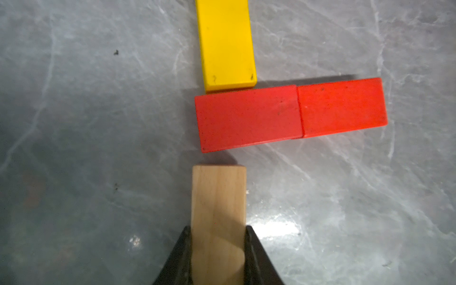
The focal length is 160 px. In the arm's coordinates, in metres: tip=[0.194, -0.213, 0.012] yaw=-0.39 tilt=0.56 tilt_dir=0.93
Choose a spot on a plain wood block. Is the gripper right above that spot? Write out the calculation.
Plain wood block: at (218, 209)
Where the gripper would land: (220, 233)
Gap right in the image: about -0.004 m
Gap up in the image: about 0.019 m
Image right, in the arm's axes = (cos(yaw), sin(yaw)) = (cos(-0.39), sin(-0.39)) = (0.925, -0.380)
Image up, in the arm's axes = (-sin(yaw), cos(yaw)) = (0.380, 0.925)
Move = gap right * image right + gap up * image up = -0.004 * (0.925, -0.380) + 0.019 * (0.380, 0.925) = (0.004, 0.019) m
New position = tip + move = (0.194, -0.213) + (0.004, 0.019) = (0.198, -0.194) m
Distance to move = sqrt(0.004^2 + 0.019^2) = 0.019 m
Lined up (within 0.02 m)? 0.019 < 0.02, so yes
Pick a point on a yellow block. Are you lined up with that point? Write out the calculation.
Yellow block: at (225, 42)
Where the gripper would land: (220, 233)
Gap right in the image: about 0.002 m
Gap up in the image: about 0.103 m
Image right, in the arm's axes = (cos(yaw), sin(yaw)) = (cos(-0.39), sin(-0.39)) = (0.925, -0.380)
Image up, in the arm's axes = (-sin(yaw), cos(yaw)) = (0.380, 0.925)
Move = gap right * image right + gap up * image up = 0.002 * (0.925, -0.380) + 0.103 * (0.380, 0.925) = (0.041, 0.095) m
New position = tip + move = (0.194, -0.213) + (0.041, 0.095) = (0.235, -0.118) m
Distance to move = sqrt(0.041^2 + 0.095^2) = 0.103 m
Lined up (within 0.02 m)? 0.103 >= 0.02, so no
